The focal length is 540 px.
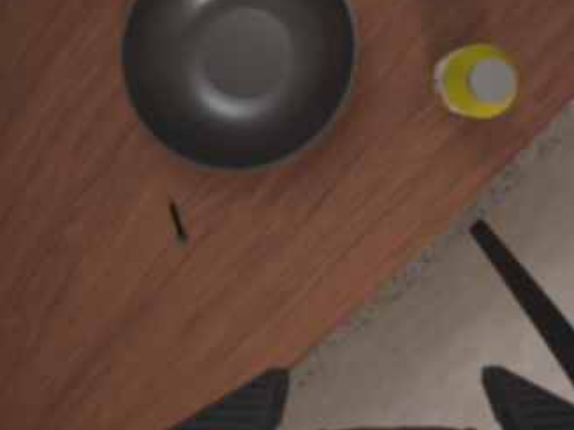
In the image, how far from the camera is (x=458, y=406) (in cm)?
73.1

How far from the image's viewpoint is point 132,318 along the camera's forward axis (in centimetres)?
51.8

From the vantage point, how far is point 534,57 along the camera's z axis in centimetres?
40.9

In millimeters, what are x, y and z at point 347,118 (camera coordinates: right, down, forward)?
(50, -80, 444)

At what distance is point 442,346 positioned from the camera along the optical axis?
91.5 cm

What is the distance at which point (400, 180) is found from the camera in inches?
17.74

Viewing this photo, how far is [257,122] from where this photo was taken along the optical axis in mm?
445

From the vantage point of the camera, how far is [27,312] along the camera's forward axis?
1.758ft

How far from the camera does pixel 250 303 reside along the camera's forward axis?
0.496 metres

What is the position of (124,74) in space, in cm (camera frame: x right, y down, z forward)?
(-13.1, -11.0, 40.8)
